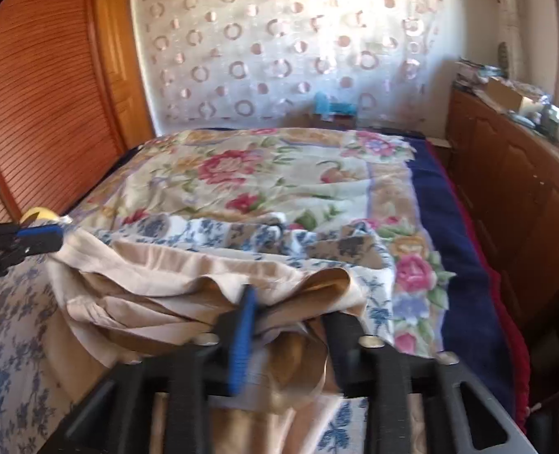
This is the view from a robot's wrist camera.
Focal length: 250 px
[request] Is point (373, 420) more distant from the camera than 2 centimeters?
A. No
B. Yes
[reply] B. Yes
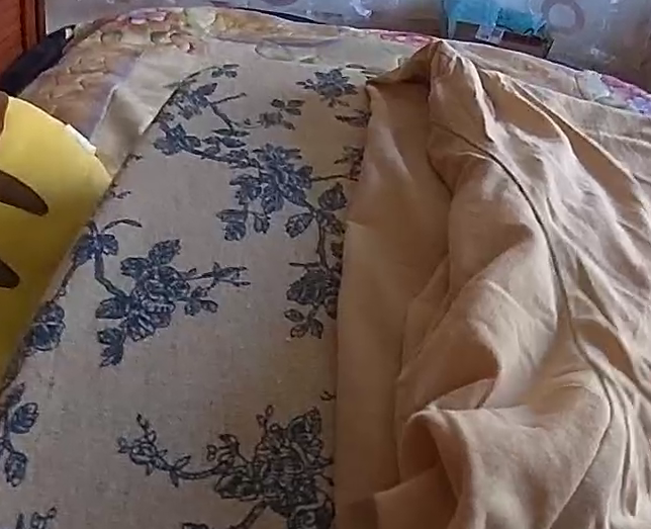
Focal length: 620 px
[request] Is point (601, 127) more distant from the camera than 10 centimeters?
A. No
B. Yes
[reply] B. Yes
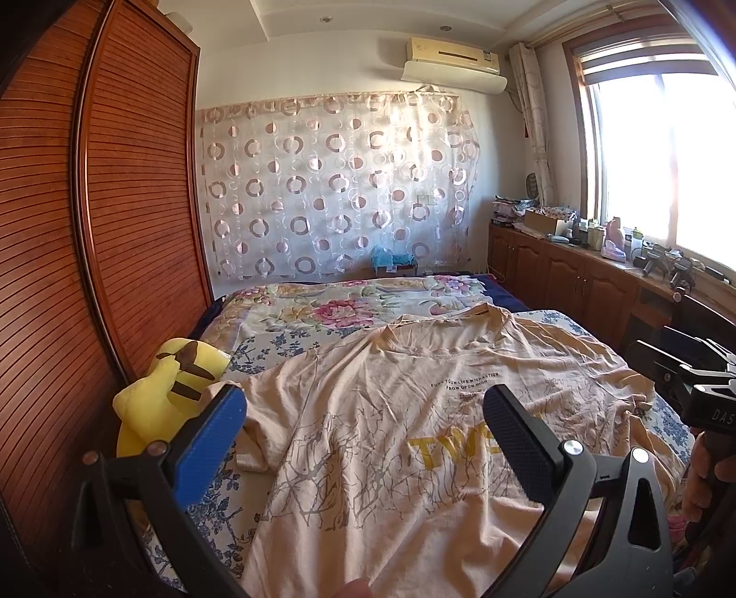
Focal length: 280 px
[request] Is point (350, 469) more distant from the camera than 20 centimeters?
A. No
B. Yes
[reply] B. Yes
